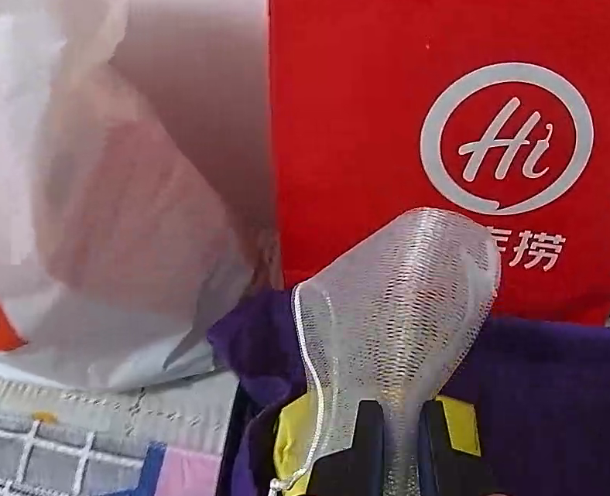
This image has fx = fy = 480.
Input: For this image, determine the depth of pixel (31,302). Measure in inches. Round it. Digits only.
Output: 7
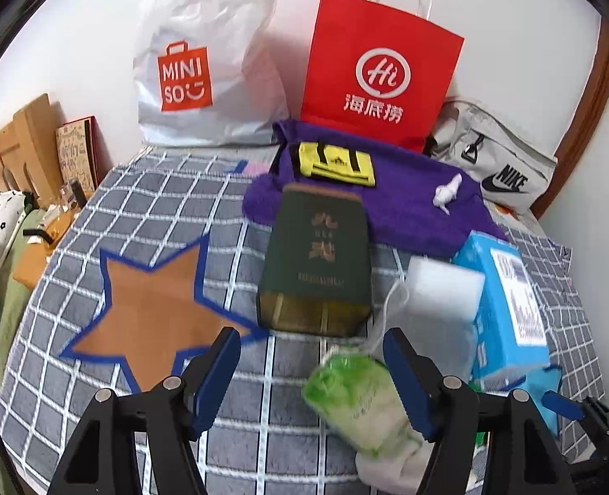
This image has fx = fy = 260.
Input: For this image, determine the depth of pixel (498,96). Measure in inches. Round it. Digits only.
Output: 15
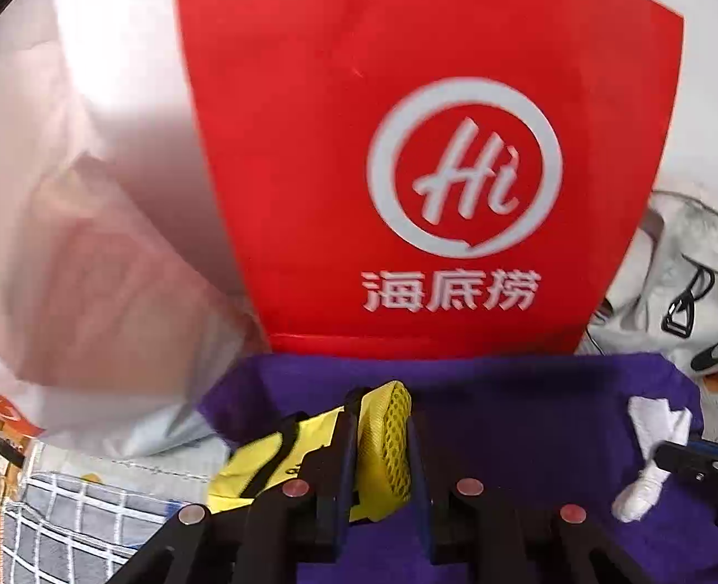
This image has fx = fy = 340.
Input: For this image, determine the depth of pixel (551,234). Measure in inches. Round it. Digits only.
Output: 6
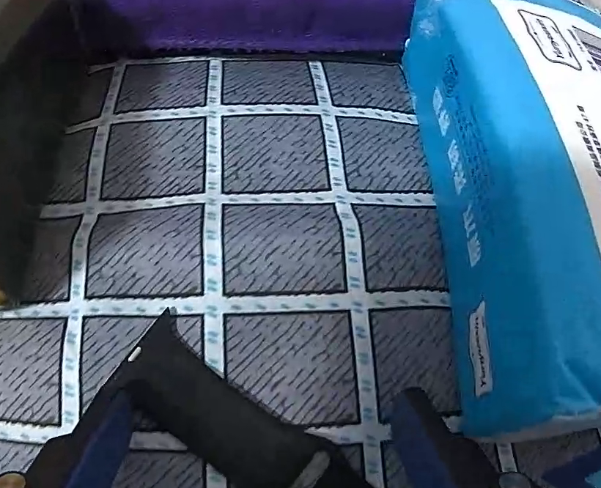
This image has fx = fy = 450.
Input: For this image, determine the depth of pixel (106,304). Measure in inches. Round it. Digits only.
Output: 5
